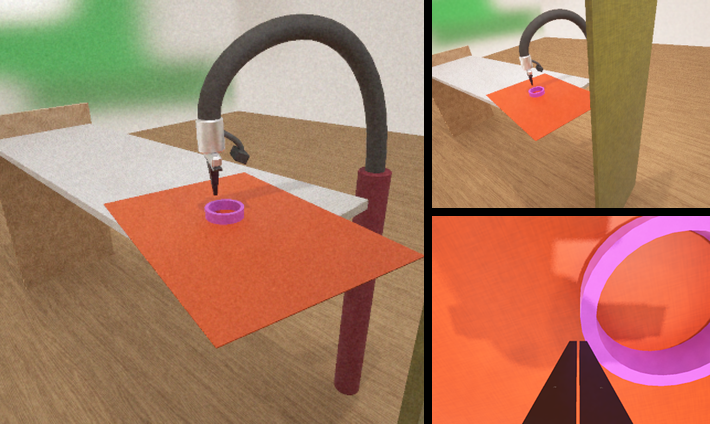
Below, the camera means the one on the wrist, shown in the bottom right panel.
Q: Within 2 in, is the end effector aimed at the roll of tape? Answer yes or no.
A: yes
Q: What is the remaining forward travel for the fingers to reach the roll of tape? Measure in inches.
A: 0.8 in
